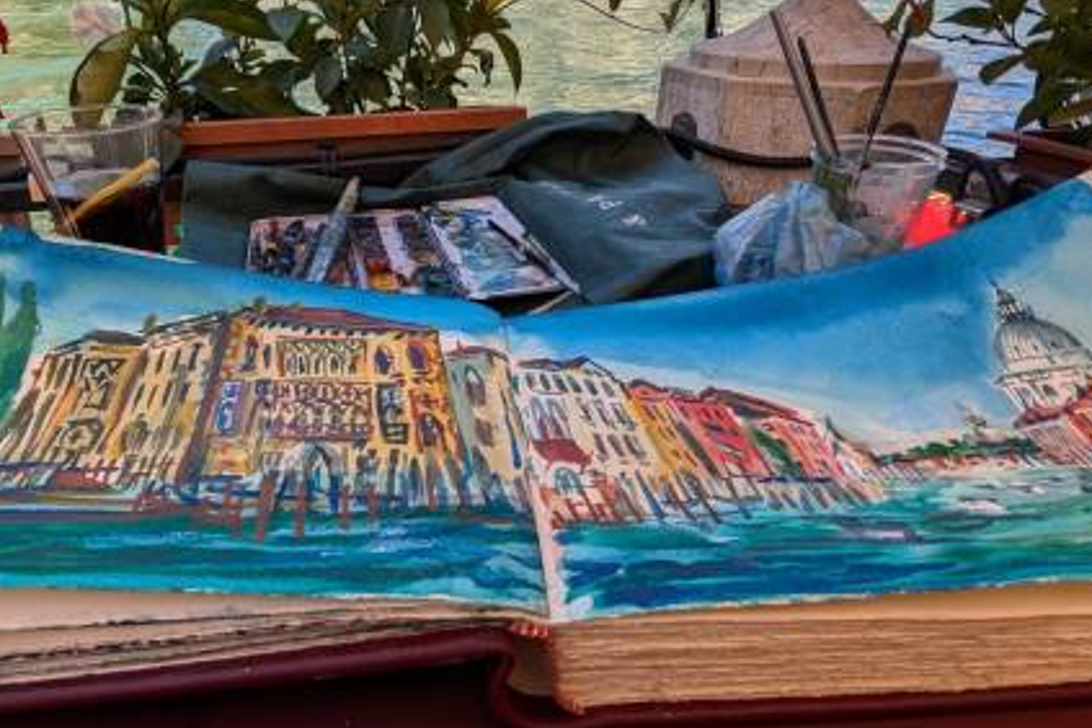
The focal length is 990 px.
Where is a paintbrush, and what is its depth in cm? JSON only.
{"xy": [806, 83], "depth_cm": 61.1}
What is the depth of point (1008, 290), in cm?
48.4
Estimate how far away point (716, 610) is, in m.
0.317
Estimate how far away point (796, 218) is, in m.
0.581
